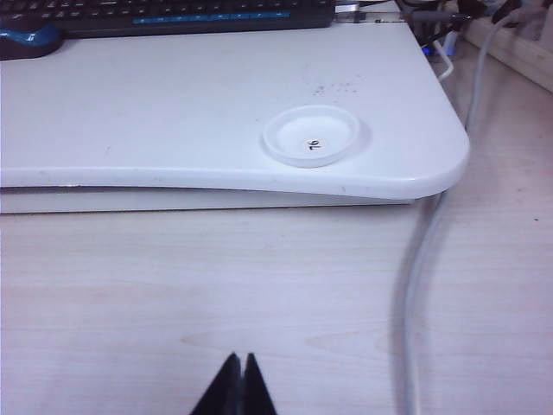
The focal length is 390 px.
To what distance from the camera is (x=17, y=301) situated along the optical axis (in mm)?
265

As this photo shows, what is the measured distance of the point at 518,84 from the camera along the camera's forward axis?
43.3 cm

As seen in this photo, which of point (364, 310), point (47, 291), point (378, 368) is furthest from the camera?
point (47, 291)

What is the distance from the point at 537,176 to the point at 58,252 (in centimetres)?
38.2

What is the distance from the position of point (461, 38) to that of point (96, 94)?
0.452m

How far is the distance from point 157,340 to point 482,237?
22.8cm

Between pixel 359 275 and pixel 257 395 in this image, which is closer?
pixel 257 395

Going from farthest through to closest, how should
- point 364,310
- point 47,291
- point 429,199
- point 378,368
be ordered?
point 429,199 → point 47,291 → point 364,310 → point 378,368

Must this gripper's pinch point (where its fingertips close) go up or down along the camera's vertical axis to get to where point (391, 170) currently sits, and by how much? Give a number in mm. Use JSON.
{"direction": "up", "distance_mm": 60}

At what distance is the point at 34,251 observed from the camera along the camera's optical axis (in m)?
0.299

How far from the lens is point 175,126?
0.308m

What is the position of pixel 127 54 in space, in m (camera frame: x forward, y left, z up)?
(0.426, 0.166, 0.164)

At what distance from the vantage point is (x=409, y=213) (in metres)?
0.300

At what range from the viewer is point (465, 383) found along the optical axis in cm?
20.7

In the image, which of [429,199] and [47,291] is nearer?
[47,291]

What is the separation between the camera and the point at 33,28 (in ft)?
1.389

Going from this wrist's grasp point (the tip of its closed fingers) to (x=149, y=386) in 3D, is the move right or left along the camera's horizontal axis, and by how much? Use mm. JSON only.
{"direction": "left", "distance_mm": 64}

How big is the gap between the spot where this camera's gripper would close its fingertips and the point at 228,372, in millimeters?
9

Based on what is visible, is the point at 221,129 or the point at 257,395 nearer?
the point at 257,395

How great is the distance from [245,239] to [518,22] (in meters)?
0.395

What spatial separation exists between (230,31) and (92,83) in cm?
16.4

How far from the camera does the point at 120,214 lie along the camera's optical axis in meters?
0.319

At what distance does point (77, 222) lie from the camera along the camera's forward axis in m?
0.317

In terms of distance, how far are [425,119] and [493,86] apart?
20.4 centimetres

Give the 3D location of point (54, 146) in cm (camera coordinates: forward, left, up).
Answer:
(30.1, 17.3, 4.5)

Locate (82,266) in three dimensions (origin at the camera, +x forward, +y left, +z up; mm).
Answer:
(283, 143, -43)

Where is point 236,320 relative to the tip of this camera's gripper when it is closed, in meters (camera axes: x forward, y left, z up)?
(0.147, 0.019, -0.033)
